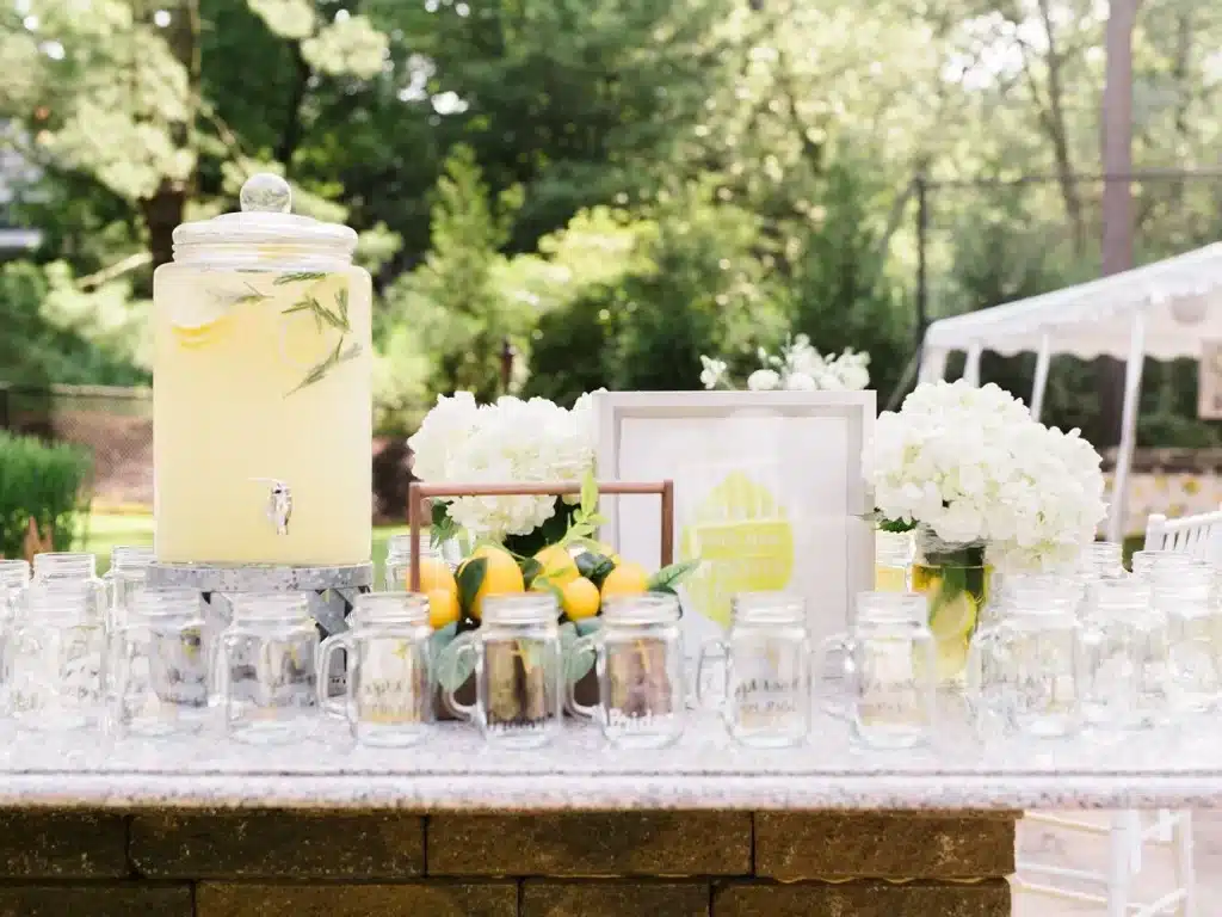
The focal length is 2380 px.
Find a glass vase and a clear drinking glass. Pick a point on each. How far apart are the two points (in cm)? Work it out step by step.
Glass vase: at (951, 597), depth ≈ 225.7 cm
Clear drinking glass: at (1032, 660), depth ≈ 206.4 cm
Offset across the image ≈ 6.2 cm
Depth offset = 225.7 − 206.4 = 19.3 cm
Straight-line distance = √(offset across the image² + depth offset²) = √(6.2² + 19.3²) = 20.3 cm
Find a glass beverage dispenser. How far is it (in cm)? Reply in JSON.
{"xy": [263, 392], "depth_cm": 225.7}
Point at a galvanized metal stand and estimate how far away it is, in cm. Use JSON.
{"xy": [271, 578], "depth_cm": 219.9}
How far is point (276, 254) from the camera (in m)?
2.28
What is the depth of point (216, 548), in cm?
226.4
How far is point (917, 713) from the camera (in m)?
2.00
